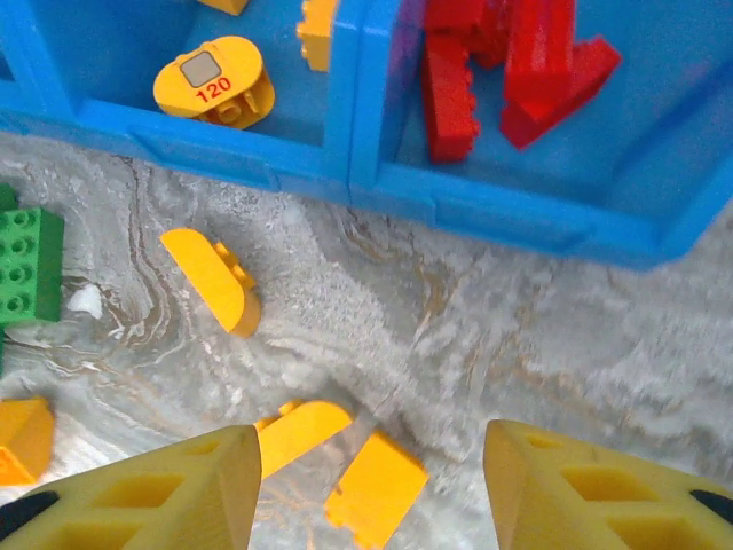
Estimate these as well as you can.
[request] Estimate, in the real 3D scene, the distance from the spot at pixel (432, 26) to the spot at pixel (176, 497). Use centimeters. Use a full sentence.
[reply] Taking depth into account, the spot at pixel (432, 26) and the spot at pixel (176, 497) are 24.9 cm apart.
[request] How much farther away does the spot at pixel (384, 370) sit than the spot at pixel (521, 517)? Use centimeters. Use a full sentence.
[reply] Behind the spot at pixel (521, 517), at a greater camera distance, sits the spot at pixel (384, 370), by 16.7 cm.
[request] What's the range from the camera to the spot at pixel (632, 487)? Use centimeters. Use a full sentence.
[reply] Relative to the camera, the spot at pixel (632, 487) sits at a depth of 6.7 cm.
[request] How far does the camera sit from the spot at pixel (42, 528)? Use centimeters. Use a full sentence.
[reply] In camera coordinates, the spot at pixel (42, 528) has a depth of 5.6 cm.
